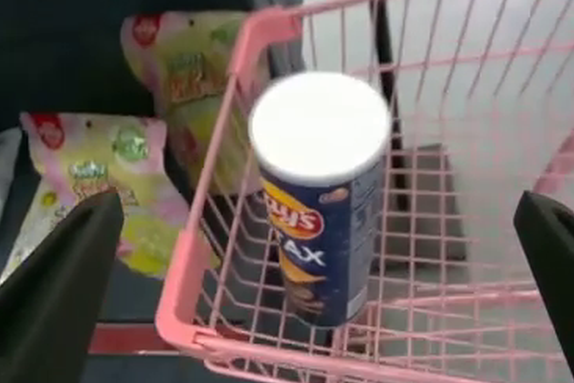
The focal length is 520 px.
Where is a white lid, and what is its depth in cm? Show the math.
Position in the image: (319, 123)
Opposite edges: (250, 129), (389, 129)
Apparent size = 389 - 250 = 139 px
True size ≈ 6.7 cm
Distance = focal length × true size / apparent size = 520 × 6.7 / 139 = 25.1 cm
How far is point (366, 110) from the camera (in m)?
0.249
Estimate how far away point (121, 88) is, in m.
0.658
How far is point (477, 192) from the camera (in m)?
1.121
